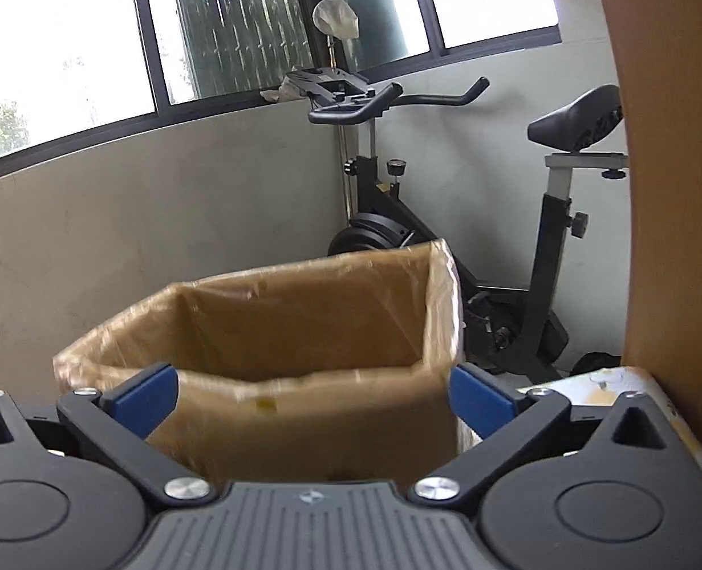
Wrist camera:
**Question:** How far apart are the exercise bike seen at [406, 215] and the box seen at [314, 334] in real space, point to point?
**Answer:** 78.7 cm

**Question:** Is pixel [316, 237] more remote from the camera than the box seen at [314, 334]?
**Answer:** Yes

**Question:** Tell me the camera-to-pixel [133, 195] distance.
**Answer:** 110.2 cm

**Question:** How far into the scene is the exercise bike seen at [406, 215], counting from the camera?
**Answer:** 113.1 cm

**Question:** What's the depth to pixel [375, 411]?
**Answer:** 19.0 cm

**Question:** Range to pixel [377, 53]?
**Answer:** 148.3 cm

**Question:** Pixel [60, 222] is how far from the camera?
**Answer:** 97.5 cm

